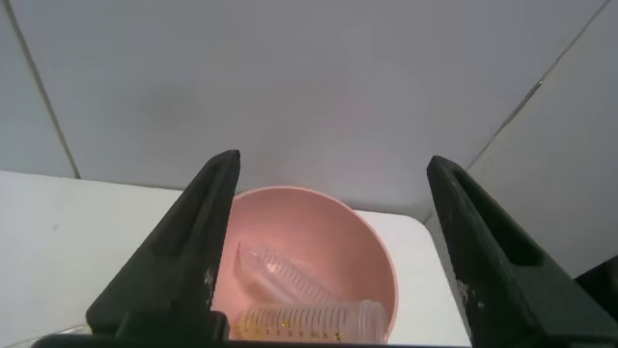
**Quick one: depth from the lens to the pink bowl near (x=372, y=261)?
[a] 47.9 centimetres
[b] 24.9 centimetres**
b

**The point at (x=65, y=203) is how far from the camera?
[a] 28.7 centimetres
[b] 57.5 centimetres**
a

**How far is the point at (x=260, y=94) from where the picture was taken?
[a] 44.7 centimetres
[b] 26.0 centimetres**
b

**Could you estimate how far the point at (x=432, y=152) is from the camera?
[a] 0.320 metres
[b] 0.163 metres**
a

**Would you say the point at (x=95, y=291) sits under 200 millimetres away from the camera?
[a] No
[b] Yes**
a

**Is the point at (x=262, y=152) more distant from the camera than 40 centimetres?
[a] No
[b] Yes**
a

